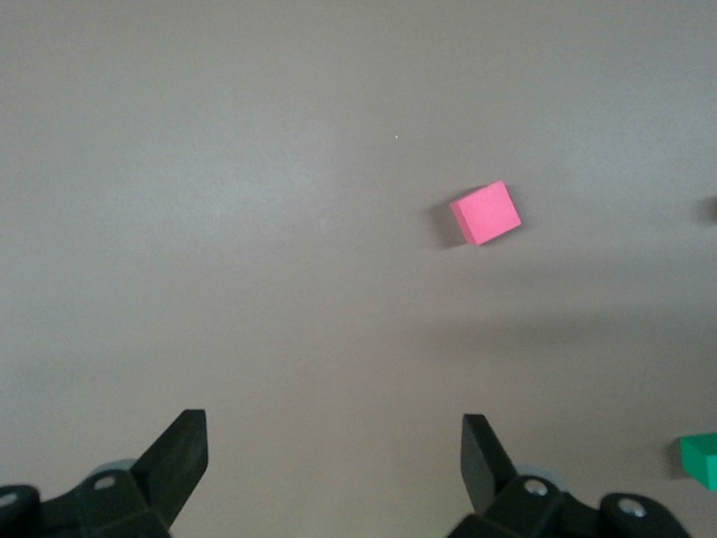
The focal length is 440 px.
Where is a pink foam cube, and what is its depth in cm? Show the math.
Pixel: (486, 213)
Opposite edges: (475, 191), (497, 236)
Size in pixels = √((497 - 475)² + (236 - 191)²) = 50 px
Actual size ≈ 6.1 cm
Distance from the camera = focal length · actual size / size in pixels = 440 · 6.1 / 50 = 53.7 cm
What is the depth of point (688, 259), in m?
0.574
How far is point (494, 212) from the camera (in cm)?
52.3
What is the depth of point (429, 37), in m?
0.556
